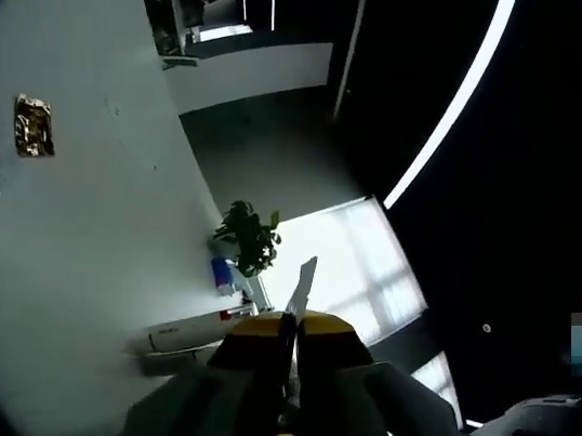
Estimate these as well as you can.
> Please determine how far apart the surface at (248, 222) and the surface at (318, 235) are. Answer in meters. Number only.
1.85
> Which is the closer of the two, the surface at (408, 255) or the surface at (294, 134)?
surface at (408, 255)
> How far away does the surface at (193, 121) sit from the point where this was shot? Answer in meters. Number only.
3.27
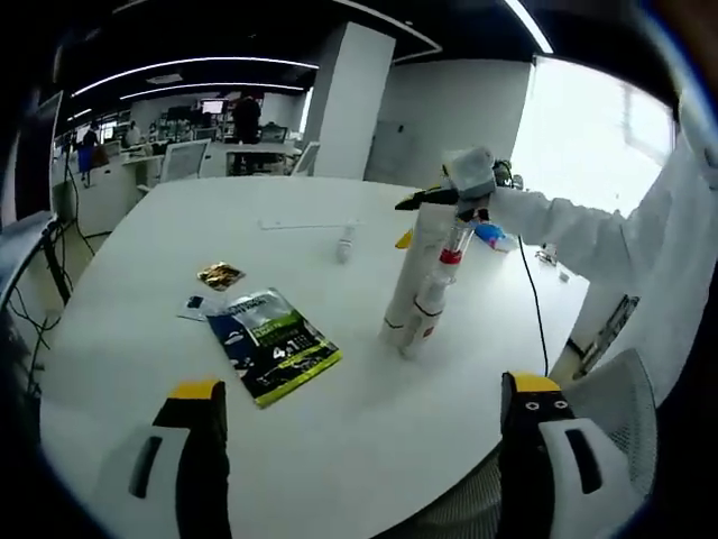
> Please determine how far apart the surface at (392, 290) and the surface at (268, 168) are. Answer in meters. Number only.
3.30
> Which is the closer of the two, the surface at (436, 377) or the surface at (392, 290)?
surface at (436, 377)
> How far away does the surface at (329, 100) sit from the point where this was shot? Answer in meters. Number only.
2.32
